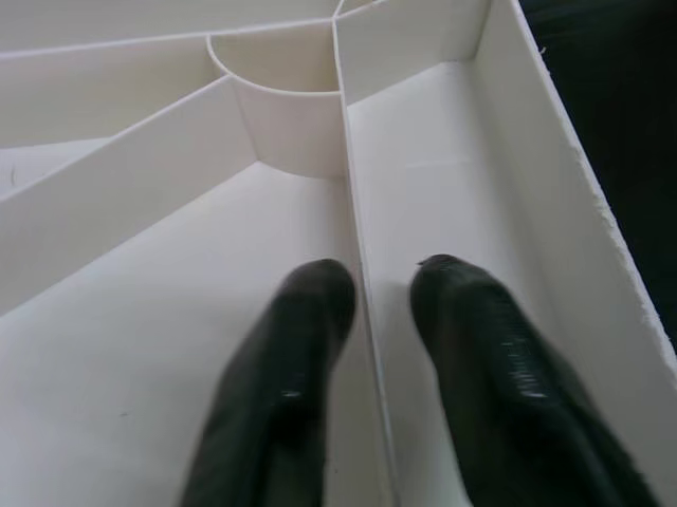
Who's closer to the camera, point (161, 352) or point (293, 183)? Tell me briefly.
Point (161, 352), by the look of it.
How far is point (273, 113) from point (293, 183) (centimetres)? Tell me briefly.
Close to 2.3cm.
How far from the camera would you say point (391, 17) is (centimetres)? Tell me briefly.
Close to 12.8cm.
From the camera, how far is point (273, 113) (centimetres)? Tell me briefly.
Estimated at 13.9cm.
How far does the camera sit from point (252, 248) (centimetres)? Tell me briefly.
Approximately 13.5cm.
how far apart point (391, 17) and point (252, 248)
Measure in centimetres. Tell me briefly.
Roughly 8.2cm.
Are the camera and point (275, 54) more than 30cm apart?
no
